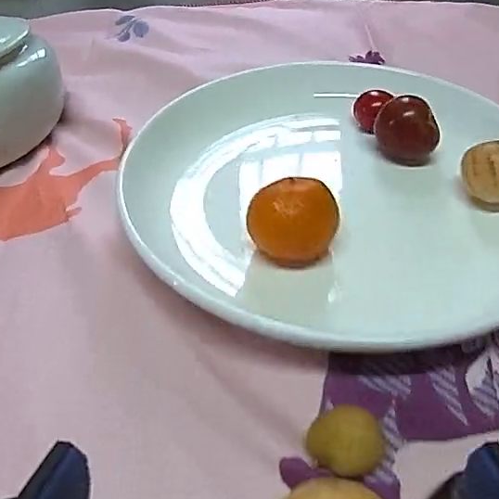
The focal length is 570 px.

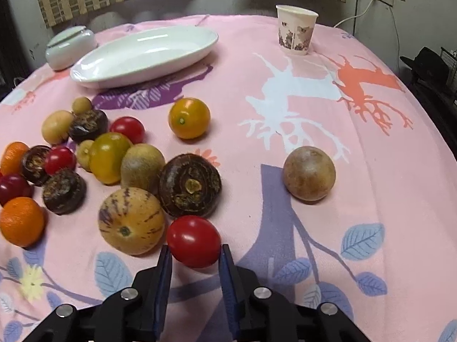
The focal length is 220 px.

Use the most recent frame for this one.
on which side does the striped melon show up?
left

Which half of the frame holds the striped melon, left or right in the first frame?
right

